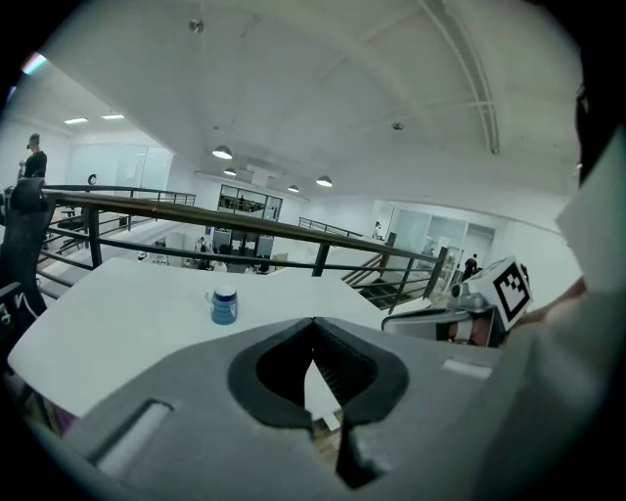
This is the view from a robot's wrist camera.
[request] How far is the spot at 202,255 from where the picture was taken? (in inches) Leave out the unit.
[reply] 26
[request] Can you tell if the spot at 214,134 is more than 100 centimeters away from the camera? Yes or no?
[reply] yes
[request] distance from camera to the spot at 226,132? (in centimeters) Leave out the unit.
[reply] 333
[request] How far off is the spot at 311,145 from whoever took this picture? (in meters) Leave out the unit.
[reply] 4.10
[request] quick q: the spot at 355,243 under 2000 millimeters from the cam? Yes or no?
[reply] yes
